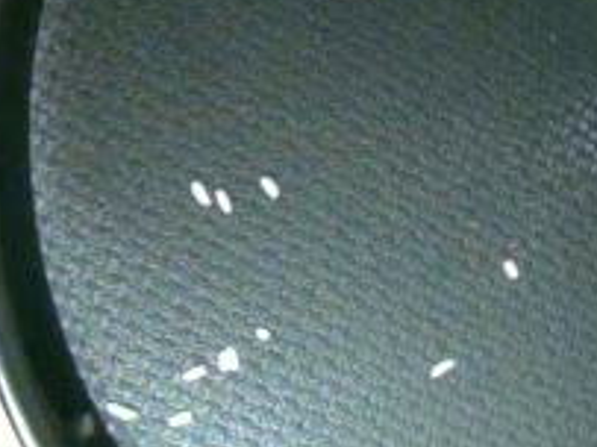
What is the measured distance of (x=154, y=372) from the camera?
0.257 m

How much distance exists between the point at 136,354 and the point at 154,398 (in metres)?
0.012

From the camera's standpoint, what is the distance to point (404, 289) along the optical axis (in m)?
0.270

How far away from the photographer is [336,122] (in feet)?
0.863

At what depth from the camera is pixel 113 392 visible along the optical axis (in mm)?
255

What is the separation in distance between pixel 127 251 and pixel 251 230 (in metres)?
0.032

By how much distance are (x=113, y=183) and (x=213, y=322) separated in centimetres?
4.4

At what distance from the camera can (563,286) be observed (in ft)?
0.920

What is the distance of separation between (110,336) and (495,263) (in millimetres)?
108

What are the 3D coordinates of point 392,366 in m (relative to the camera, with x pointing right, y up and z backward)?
(0.027, -0.040, -0.271)

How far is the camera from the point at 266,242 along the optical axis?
261 millimetres

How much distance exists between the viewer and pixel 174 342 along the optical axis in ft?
0.846

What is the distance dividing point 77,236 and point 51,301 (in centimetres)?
1.7

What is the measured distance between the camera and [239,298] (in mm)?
261

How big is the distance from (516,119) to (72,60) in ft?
0.404

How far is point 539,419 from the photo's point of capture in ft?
0.922

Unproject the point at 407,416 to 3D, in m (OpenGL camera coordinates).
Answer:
(0.031, -0.054, -0.273)

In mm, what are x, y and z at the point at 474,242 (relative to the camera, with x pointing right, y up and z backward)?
(51, -5, -274)

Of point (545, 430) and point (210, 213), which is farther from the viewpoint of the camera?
point (545, 430)
